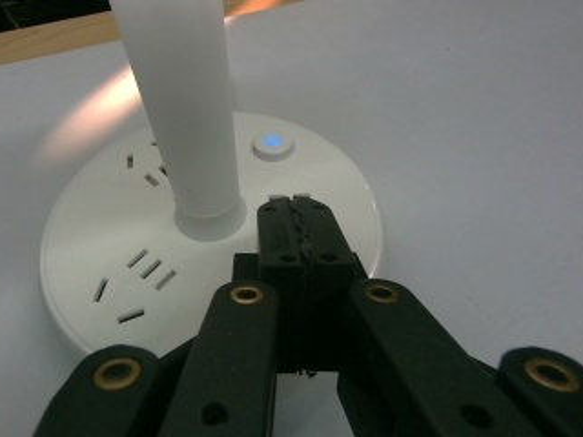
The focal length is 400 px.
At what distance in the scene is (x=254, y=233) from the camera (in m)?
0.130

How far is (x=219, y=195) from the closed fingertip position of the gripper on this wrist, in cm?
2.5

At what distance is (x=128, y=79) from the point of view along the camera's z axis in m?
0.233

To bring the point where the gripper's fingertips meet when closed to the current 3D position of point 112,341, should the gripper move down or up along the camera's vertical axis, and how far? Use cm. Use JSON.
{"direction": "down", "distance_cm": 2.7}

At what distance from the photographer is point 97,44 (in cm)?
28.3

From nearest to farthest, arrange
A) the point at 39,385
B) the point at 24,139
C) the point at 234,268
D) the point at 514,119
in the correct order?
the point at 234,268
the point at 39,385
the point at 24,139
the point at 514,119

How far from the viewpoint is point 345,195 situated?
0.142 metres

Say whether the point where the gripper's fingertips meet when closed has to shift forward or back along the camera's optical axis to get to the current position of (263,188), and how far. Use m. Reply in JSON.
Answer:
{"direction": "forward", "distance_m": 0.028}

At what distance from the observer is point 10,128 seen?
203 mm

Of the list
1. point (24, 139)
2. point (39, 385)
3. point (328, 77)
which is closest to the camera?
point (39, 385)

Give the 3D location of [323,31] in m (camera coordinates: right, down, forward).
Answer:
(0.021, -0.128, 0.273)

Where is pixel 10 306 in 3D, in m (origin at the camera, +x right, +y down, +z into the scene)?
(-0.109, 0.034, 0.142)

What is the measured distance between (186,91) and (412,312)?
0.215 ft

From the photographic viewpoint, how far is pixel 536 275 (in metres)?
0.161

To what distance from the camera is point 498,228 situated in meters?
0.174

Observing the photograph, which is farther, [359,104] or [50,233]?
[359,104]

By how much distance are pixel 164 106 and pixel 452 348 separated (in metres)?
0.076

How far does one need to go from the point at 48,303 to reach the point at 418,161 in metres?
0.167

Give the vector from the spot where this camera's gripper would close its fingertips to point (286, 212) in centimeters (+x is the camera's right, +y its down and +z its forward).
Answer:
(0.0, -0.9, -1.2)

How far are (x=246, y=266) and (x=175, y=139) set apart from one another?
0.038m

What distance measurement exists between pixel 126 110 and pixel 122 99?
0.037ft

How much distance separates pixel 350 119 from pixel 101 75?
0.508 feet

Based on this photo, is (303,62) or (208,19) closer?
(208,19)

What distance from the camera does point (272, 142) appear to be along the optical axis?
153 millimetres

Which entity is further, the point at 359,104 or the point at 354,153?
the point at 359,104

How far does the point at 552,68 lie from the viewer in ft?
0.819

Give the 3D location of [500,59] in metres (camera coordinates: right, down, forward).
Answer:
(0.127, -0.098, 0.255)
